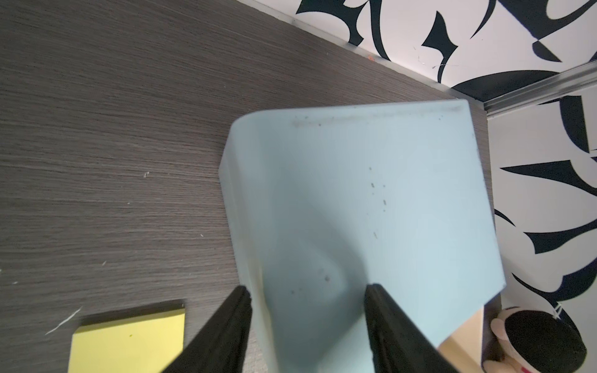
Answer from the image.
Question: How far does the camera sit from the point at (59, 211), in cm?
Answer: Roughly 17.5 cm

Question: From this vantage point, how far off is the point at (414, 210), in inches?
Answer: Roughly 4.6 in

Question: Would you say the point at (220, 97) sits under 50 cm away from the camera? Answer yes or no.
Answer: Yes

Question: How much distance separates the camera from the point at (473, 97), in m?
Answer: Roughly 0.530 m

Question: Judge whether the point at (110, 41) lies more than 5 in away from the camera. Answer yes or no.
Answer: Yes

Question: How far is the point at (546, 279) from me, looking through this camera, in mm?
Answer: Roughly 445 mm

